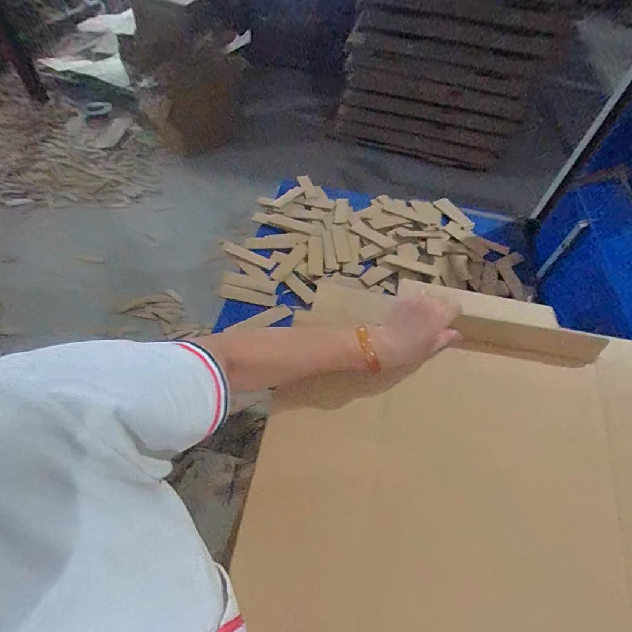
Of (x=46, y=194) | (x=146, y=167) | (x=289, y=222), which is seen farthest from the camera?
(x=146, y=167)

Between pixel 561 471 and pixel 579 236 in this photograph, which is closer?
pixel 561 471

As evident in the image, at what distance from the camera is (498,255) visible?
1.004m

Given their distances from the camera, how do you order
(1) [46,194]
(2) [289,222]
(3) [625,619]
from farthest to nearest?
(1) [46,194]
(2) [289,222]
(3) [625,619]

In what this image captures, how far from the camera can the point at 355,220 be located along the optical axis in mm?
1053

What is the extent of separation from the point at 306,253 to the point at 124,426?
0.817 m

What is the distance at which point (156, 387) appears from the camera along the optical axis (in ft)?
0.794

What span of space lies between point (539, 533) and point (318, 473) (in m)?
0.251

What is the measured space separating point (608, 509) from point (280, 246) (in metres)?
0.807

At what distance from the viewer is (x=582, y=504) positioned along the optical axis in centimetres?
40.8

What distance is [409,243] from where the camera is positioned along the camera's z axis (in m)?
0.977

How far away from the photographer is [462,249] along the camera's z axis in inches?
39.88

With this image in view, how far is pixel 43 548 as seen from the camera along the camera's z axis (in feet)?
0.502

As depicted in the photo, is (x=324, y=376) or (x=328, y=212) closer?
(x=324, y=376)

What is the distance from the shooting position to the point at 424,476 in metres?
0.446

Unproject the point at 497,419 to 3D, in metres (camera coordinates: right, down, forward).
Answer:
(0.223, 0.127, 0.451)

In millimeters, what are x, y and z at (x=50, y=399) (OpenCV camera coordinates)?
(-121, 38, 167)

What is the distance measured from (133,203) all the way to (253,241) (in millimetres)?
1786

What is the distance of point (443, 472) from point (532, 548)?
0.371 ft

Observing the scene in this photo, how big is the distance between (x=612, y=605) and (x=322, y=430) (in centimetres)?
32.9

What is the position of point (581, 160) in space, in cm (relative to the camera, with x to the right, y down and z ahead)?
(67.0, -39.1, 92.7)

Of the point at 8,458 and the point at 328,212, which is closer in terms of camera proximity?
the point at 8,458

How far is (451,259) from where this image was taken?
969 millimetres
